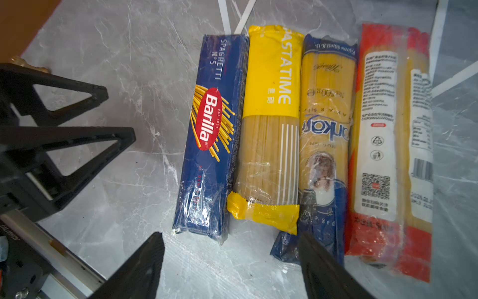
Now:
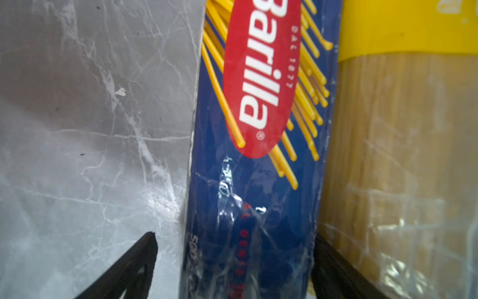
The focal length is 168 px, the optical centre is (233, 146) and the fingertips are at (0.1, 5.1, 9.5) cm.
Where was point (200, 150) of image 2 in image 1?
[187, 150]
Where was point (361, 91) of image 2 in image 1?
[246, 128]
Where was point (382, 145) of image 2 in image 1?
[251, 146]
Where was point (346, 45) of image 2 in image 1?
[243, 113]
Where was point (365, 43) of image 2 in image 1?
[248, 112]
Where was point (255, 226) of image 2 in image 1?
[203, 173]
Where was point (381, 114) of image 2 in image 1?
[251, 135]
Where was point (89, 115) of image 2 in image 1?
[142, 144]
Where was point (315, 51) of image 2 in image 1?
[228, 116]
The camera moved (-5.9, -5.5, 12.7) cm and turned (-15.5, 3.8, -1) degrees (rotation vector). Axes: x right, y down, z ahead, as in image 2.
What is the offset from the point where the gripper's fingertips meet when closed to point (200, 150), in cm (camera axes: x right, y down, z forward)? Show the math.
Match in image 1: (187, 150)
Lens distortion: small
Corrected for the turn = (187, 150) rotated by (15.5, -3.8, 1) degrees = (173, 102)
Parallax in y = 102 - 150 = -48 px
Pixels from centre = 102 - 146 = -44 px
Depth = (focal length * move down - pixels from centre * move ahead) / parallax = (168 * (-5.5) - (-44) * 12.7) / (-48) = (-924 - (-558.8)) / (-48) = -365.2 / (-48) = 7.6 cm
Right of the camera = (x - centre x) * depth / focal length = (200 - 233) * 7.6 / 168 = -1.5 cm
Down from the camera = (y - centre y) * depth / focal length = (150 - 146) * 7.6 / 168 = 0.2 cm
From the fingertips = (right, down, depth) - fingertips = (-1.5, 0.2, 7.6) - (0.1, 5.1, 9.5) = (-1.6, -4.9, -1.9) cm
Would the fingertips close on that exact spot? no
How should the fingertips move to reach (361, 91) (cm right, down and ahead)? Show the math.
Match in image 1: (246, 128)
Lens distortion: small
Corrected for the turn = (246, 128) rotated by (15.5, -3.8, 1) degrees = (236, 80)
Parallax in x = 236 - 361 = -125 px
Pixels from centre = 236 - 233 = 3 px
Depth = (focal length * move right - pixels from centre * move ahead) / parallax = (168 * (-5.9) - 3 * 12.7) / (-125) = (-991.2 - 38.1) / (-125) = -1029.3 / (-125) = 8.2 cm
Right of the camera ≈ 6.3 cm
Down from the camera ≈ -2.5 cm
From the fingertips = (right, down, depth) - fingertips = (6.3, -2.5, 8.2) - (0.1, 5.1, 9.5) = (6.2, -7.6, -1.3) cm
Would the fingertips close on that exact spot? no
